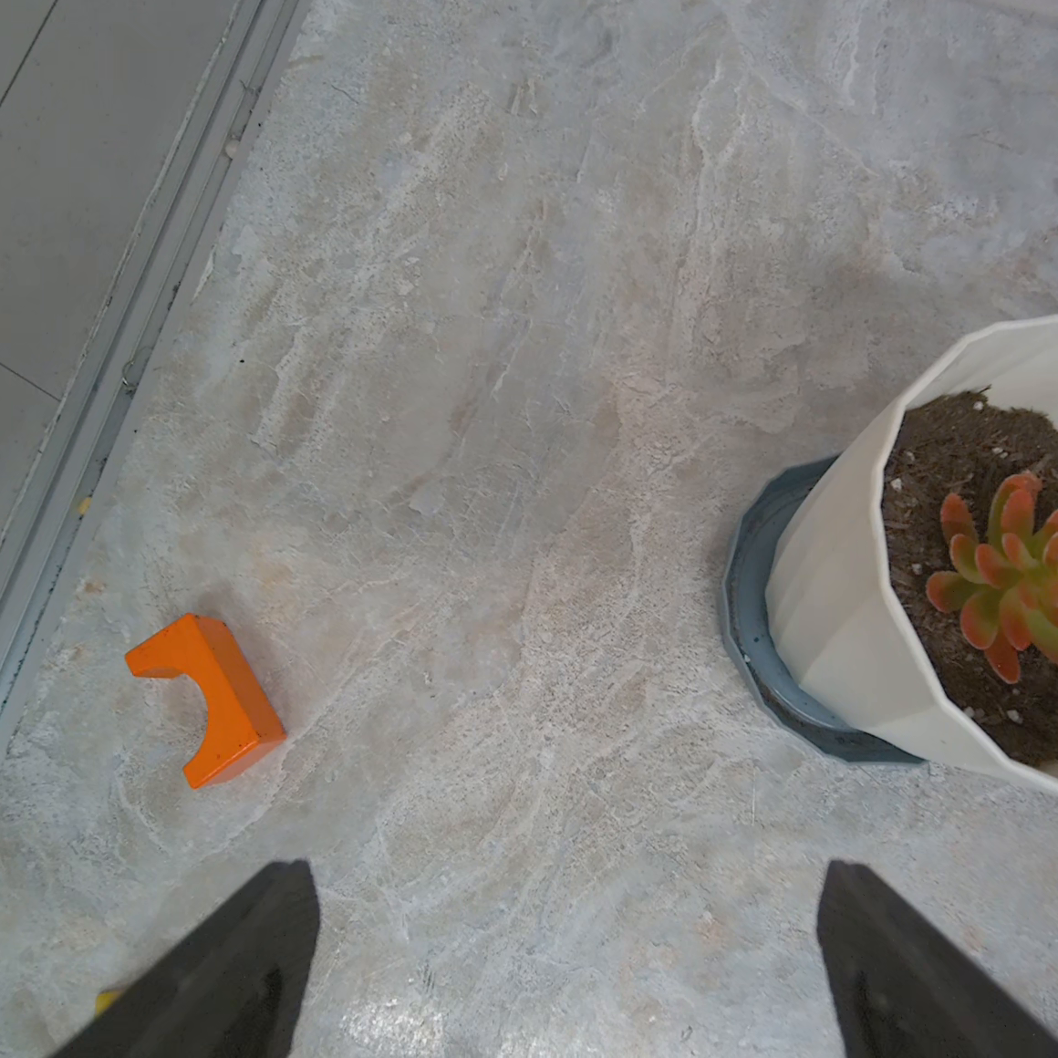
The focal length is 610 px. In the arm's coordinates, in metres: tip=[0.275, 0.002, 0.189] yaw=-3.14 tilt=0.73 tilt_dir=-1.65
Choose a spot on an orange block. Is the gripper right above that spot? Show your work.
Orange block: pixel (216, 691)
Spot straight below the gripper: (540, 773)
Error right in the image: about -0.131 m
Error up in the image: about 0.033 m
Image right, in the arm's axes = (cos(yaw), sin(yaw)) = (cos(-3.14), sin(-3.14)) = (-1.000, -0.002)
Image up, in the arm's axes = (-sin(yaw), cos(yaw)) = (0.002, -1.000)
Move = error right * image right + error up * image up = -0.131 * (-1.000, -0.002) + 0.033 * (0.002, -1.000) = (0.131, -0.033) m
Target = tip + move = (0.275, 0.002) + (0.131, -0.033) = (0.406, -0.031) m
Distance to move = sqrt(0.131^2 + (-0.033)^2) = 0.135 m
Lined up (within 0.02 m)? 0.135 >= 0.02, so no
